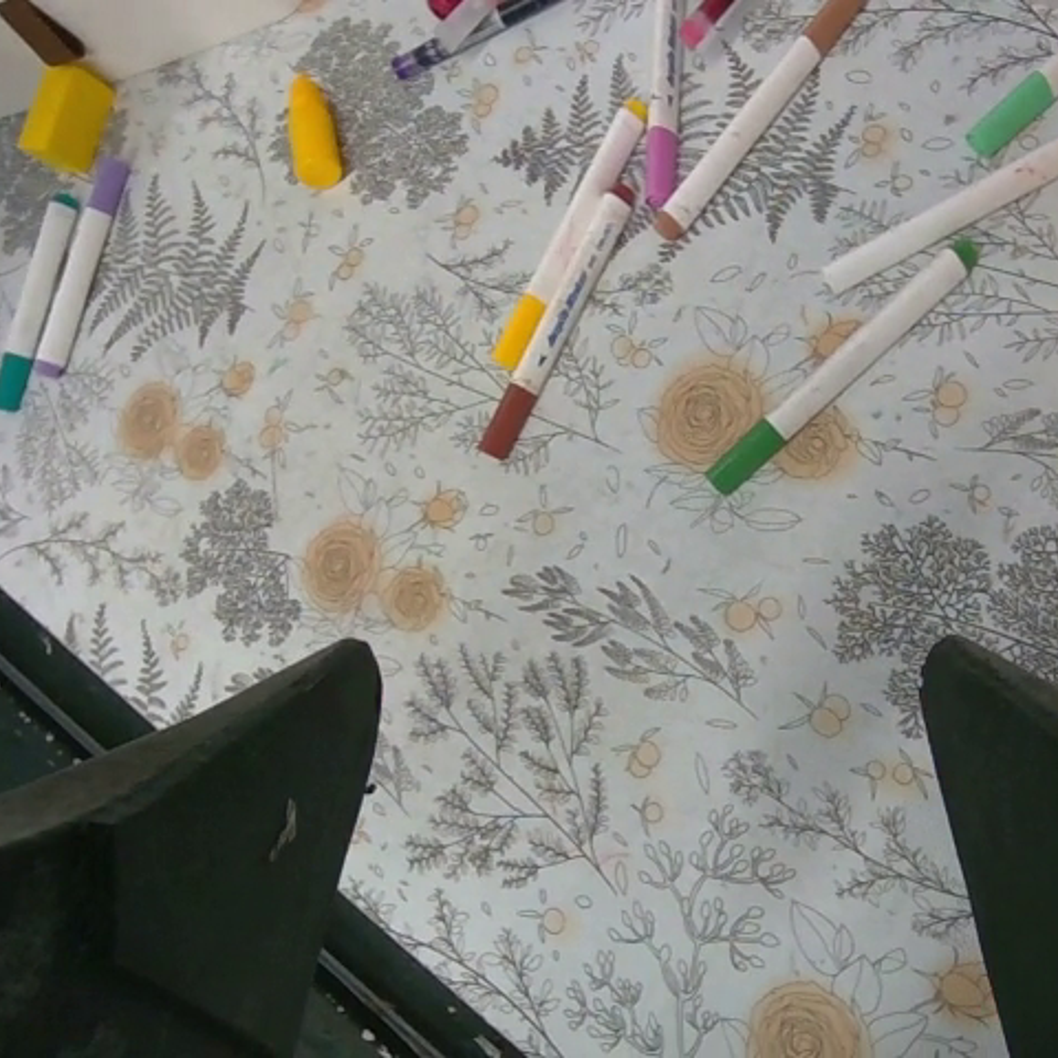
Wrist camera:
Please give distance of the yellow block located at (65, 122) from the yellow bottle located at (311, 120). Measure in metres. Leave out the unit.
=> 0.168
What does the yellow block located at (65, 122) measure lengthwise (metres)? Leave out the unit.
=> 0.054
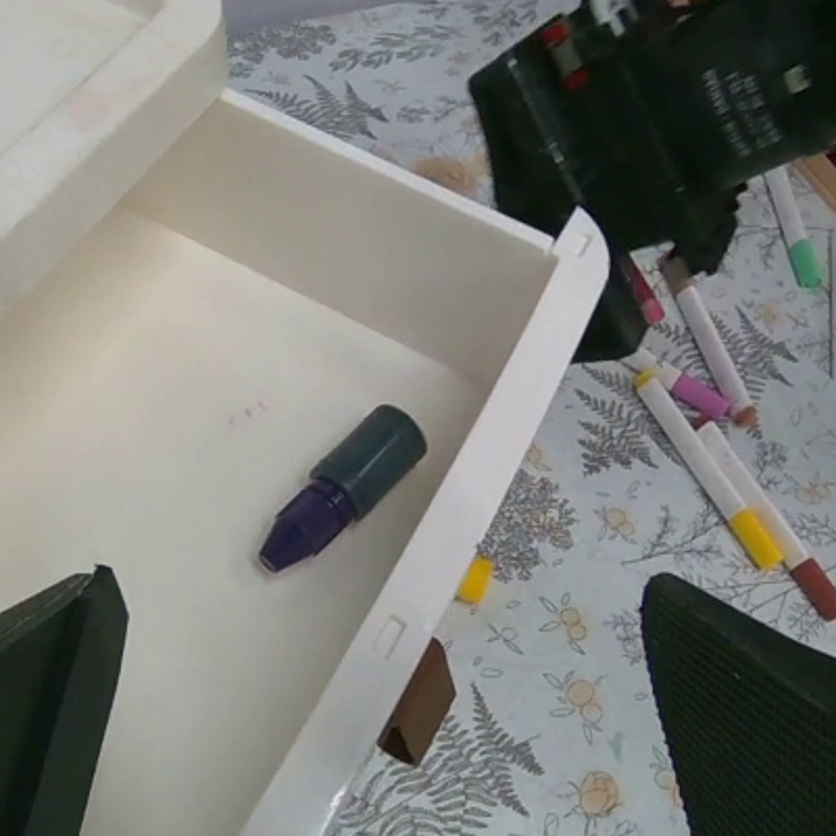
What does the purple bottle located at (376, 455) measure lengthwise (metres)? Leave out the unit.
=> 0.061
